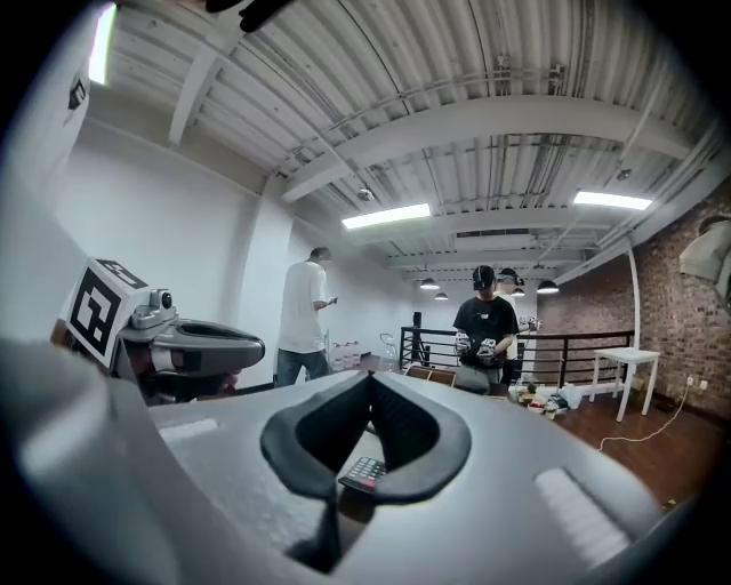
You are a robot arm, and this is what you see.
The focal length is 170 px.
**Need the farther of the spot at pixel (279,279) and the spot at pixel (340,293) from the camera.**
the spot at pixel (340,293)

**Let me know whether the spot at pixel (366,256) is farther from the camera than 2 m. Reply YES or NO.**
YES

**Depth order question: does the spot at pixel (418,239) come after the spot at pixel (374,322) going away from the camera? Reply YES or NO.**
NO

